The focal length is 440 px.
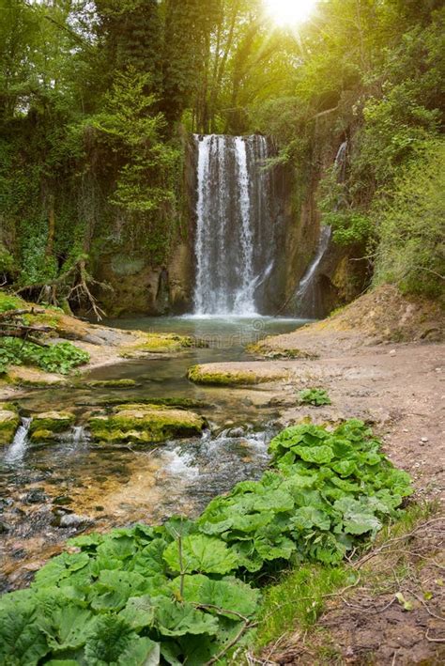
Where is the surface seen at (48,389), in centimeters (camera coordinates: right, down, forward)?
(-296, 96, 752)

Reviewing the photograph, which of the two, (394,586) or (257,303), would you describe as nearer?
(394,586)

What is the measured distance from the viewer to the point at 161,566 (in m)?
2.40

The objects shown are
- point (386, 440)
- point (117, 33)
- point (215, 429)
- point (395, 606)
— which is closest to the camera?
point (395, 606)

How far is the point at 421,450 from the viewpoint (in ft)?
13.9

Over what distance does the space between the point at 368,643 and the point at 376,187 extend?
46.6 ft

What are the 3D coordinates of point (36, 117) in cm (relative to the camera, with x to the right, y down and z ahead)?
(-769, -888, 1827)

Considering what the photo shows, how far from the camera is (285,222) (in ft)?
64.7

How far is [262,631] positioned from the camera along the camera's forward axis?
1897mm

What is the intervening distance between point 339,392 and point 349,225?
30.1 feet

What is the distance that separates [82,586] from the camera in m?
2.08

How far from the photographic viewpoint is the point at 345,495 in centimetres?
329

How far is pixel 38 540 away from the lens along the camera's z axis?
3.39 metres

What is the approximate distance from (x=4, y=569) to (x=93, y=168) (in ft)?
59.6

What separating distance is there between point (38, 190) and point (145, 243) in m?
4.88

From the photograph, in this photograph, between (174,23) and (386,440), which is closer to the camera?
(386,440)

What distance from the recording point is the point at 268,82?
28.8 metres

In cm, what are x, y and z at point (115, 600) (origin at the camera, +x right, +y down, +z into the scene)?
(-49, 121, 200)

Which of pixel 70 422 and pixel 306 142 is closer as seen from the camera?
pixel 70 422

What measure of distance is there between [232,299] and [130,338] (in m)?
8.41

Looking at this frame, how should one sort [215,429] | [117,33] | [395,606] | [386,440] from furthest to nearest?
[117,33], [215,429], [386,440], [395,606]

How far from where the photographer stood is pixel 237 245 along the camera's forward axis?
20031 millimetres

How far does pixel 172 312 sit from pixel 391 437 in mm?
15274
